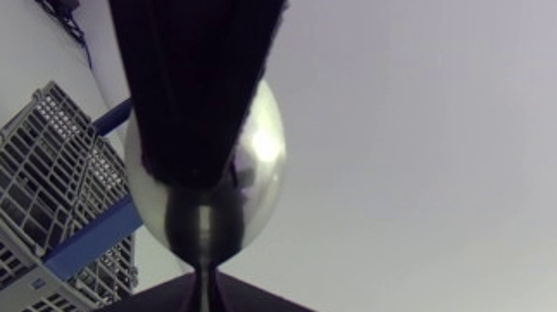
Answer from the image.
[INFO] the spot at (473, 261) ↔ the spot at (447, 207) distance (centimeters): 11.1
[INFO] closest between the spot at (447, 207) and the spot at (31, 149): spot at (31, 149)
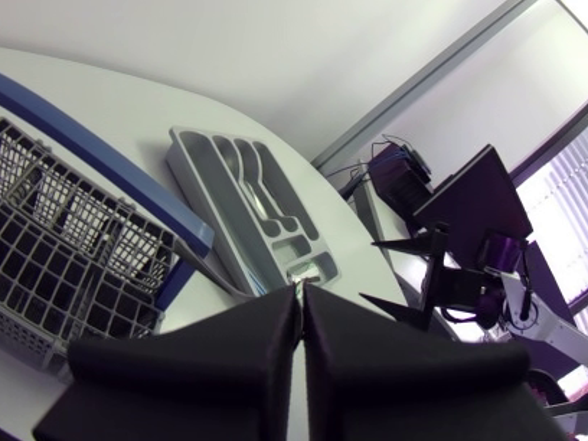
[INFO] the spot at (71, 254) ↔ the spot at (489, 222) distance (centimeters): 156.5
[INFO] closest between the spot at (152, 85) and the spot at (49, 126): spot at (49, 126)
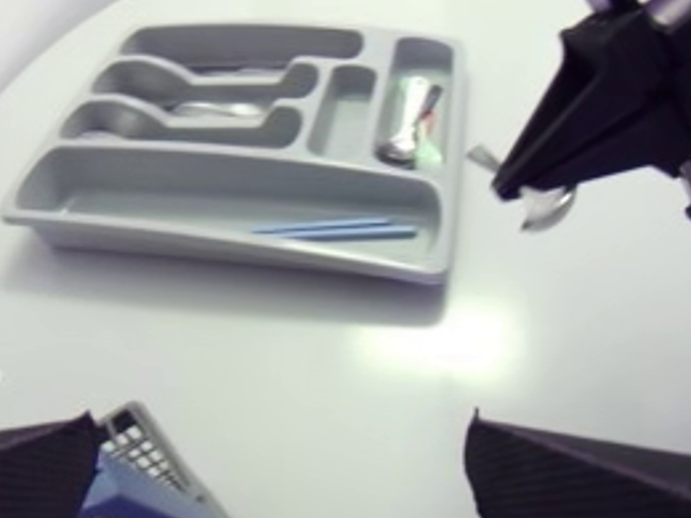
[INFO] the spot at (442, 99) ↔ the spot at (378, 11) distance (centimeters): 18.9
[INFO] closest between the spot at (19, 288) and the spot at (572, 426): spot at (572, 426)
